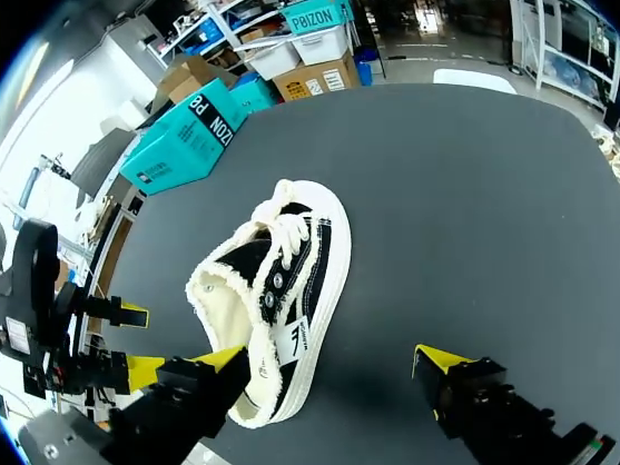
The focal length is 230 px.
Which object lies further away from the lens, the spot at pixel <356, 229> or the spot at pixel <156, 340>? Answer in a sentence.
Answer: Out of the spot at pixel <356, 229> and the spot at pixel <156, 340>, the one further from the camera is the spot at pixel <156, 340>.
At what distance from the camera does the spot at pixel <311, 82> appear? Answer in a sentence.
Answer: Relative to the camera, the spot at pixel <311, 82> sits at a depth of 135.2 centimetres.
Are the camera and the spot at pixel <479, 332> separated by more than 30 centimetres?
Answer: no
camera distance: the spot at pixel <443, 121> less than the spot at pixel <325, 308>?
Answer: no
